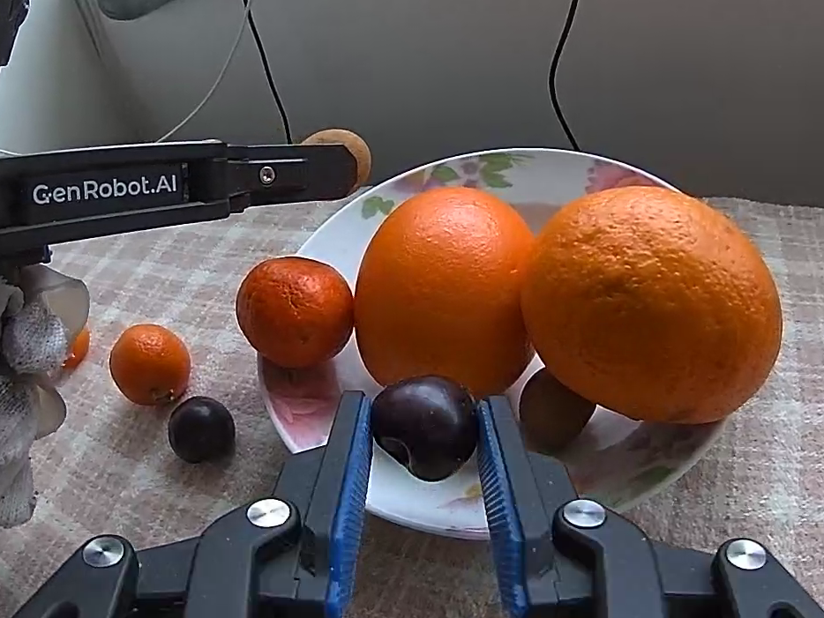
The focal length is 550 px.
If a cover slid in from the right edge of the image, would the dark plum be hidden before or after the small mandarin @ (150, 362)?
before
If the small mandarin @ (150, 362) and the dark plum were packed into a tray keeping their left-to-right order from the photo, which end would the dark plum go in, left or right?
right
